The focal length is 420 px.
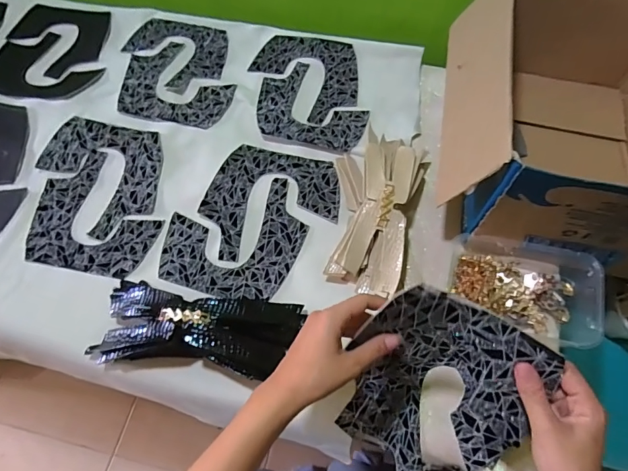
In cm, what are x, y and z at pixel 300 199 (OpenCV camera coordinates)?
(-1.9, -5.1, 59.0)

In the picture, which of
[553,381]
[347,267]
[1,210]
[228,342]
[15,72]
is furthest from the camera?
[15,72]

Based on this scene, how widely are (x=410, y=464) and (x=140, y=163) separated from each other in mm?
539

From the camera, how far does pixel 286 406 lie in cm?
33.5

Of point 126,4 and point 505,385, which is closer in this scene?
point 505,385

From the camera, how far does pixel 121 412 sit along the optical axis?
44.57 inches

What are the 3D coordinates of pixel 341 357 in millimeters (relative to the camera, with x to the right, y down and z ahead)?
(24, 106, 359)

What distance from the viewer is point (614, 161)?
2.043 feet

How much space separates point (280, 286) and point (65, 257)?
0.970ft

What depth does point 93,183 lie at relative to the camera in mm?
617

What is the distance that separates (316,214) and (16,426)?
1.125 m

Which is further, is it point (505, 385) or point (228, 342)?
point (228, 342)

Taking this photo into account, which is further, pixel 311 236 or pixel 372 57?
pixel 372 57

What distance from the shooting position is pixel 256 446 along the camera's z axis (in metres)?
0.325

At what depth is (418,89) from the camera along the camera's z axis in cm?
70.0

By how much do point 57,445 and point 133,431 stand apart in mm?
205

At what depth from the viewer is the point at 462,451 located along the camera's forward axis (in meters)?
0.454

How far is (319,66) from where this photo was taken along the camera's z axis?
0.715 metres

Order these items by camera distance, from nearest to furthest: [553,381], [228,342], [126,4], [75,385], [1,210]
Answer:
[553,381] < [228,342] < [1,210] < [126,4] < [75,385]

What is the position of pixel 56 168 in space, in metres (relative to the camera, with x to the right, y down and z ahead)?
(-0.381, -0.099, 0.617)

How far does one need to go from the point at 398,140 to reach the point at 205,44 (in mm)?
389

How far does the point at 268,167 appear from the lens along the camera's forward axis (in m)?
0.612

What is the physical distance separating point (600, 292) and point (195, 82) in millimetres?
643
